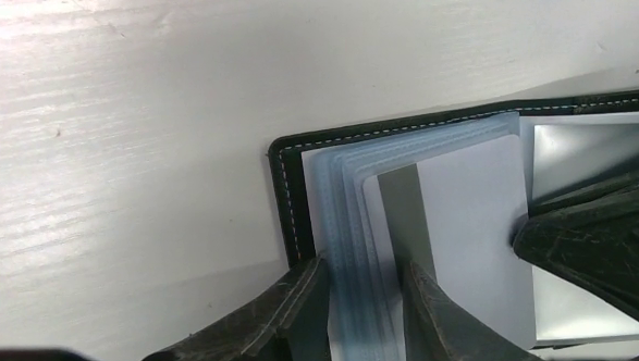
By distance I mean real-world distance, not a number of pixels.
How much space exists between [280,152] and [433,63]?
55 mm

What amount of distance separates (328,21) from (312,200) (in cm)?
5.1

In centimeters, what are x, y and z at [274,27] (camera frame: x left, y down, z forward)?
(1.1, -4.1, 13.2)

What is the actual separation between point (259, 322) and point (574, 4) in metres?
0.143

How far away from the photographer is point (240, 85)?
13.4cm

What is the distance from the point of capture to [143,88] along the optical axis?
128mm

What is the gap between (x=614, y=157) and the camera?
0.153 metres

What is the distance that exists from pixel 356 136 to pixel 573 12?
0.086 metres

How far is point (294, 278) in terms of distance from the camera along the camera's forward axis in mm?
122

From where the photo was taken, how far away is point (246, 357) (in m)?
0.073

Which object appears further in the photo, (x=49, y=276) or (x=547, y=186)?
(x=547, y=186)

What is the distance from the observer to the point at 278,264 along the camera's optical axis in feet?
0.495

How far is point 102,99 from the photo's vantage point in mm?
127

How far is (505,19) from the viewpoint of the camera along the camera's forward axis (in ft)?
0.485

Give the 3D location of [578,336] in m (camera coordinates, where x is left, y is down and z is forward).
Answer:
(-0.106, 0.064, 0.178)

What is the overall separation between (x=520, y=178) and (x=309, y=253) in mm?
74

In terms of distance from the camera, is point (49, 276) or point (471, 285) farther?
point (471, 285)

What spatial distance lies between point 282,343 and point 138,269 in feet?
0.227

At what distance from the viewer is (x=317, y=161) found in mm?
142

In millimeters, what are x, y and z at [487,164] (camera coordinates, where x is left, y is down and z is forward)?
(-54, -5, 148)

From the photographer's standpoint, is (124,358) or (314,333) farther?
(124,358)
